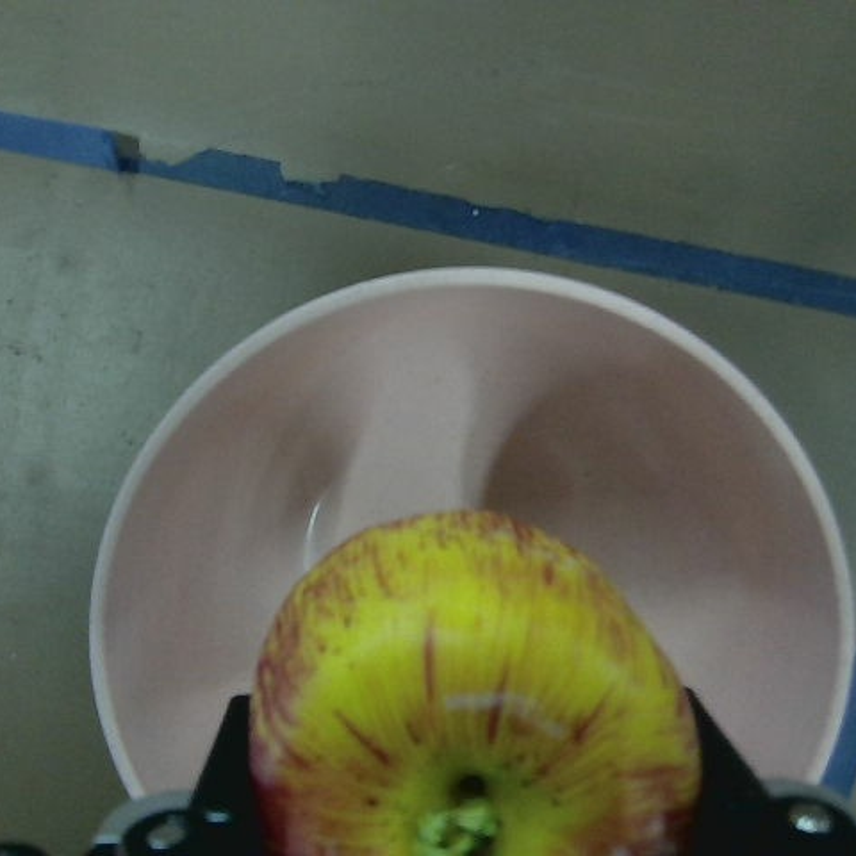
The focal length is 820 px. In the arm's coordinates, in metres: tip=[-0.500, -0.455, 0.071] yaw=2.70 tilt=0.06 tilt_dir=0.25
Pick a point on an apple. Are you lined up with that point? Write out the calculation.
Apple: at (466, 696)
Where the gripper would land: (457, 726)
Offset right in the picture ≈ 0.000 m
Offset up in the picture ≈ 0.025 m
Picture right, in the arm's axes = (cos(yaw), sin(yaw)) = (cos(2.70), sin(2.70)) = (-0.904, 0.427)
Picture up, in the arm's axes = (-sin(yaw), cos(yaw)) = (-0.427, -0.904)
Move = offset right * picture right + offset up * picture up = 0.000 * (-0.904, 0.427) + 0.025 * (-0.427, -0.904) = (-0.011, -0.023) m
New position = tip + move = (-0.500, -0.455) + (-0.011, -0.023) = (-0.511, -0.478) m
Length of the move = sqrt((-0.011)^2 + (-0.023)^2) = 0.025 m
Lined up (within 0.02 m)? 0.025 >= 0.02, so no
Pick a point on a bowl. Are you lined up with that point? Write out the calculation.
Bowl: at (534, 396)
Where the gripper would land: (457, 726)
Offset right in the picture ≈ 0.021 m
Offset up in the picture ≈ 0.059 m
Picture right, in the arm's axes = (cos(yaw), sin(yaw)) = (cos(2.70), sin(2.70)) = (-0.904, 0.427)
Picture up, in the arm's axes = (-sin(yaw), cos(yaw)) = (-0.427, -0.904)
Move = offset right * picture right + offset up * picture up = 0.021 * (-0.904, 0.427) + 0.059 * (-0.427, -0.904) = (-0.044, -0.044) m
New position = tip + move = (-0.500, -0.455) + (-0.044, -0.044) = (-0.544, -0.499) m
Length of the move = sqrt((-0.044)^2 + (-0.044)^2) = 0.062 m
Lined up (within 0.02 m)? 0.062 >= 0.02, so no
